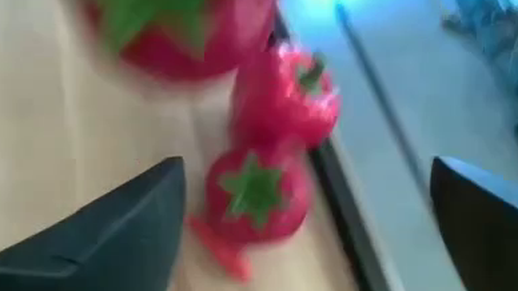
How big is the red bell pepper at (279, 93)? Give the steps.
Actual span ≈ 8.0 cm
Endpoints: (233, 91), (340, 97)
Span in the image = sqrt((340 - 233)^2 + (97 - 91)^2) = 107 px
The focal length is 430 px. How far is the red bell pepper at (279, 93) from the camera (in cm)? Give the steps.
Distance from the camera = focal length * actual span / span in the image = 430 * 8.0 / 107 = 32.1 cm
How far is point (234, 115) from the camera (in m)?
0.326
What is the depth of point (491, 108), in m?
2.512
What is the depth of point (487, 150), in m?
2.249
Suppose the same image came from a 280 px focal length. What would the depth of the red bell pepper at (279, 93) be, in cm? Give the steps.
Distance from the camera = focal length * actual span / span in the image = 280 * 8.0 / 107 = 20.9 cm
